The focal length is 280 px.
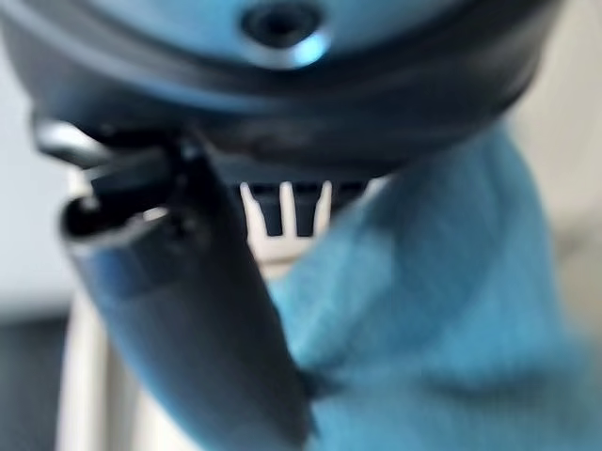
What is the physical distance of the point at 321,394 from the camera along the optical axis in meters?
0.099

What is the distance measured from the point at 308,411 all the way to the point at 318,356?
0.059 ft

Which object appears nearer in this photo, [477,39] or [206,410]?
[477,39]

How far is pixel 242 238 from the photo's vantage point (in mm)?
67

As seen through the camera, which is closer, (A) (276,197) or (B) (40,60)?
(B) (40,60)

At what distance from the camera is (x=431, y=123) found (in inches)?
2.39

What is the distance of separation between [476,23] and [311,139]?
0.110ft

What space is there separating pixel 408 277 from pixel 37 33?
130 mm

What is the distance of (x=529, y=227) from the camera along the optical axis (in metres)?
0.131

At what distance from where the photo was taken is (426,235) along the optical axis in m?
0.124

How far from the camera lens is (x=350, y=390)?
10.6cm

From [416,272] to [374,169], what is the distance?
68 mm

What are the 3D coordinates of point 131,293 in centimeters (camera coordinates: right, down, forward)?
(-3.1, 1.1, 5.2)

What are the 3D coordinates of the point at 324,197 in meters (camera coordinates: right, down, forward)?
(0.011, -0.018, 0.134)

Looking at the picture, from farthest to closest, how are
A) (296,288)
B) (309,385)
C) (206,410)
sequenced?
(296,288)
(309,385)
(206,410)

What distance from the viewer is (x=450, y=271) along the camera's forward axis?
0.128 metres

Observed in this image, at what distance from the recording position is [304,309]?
0.118m
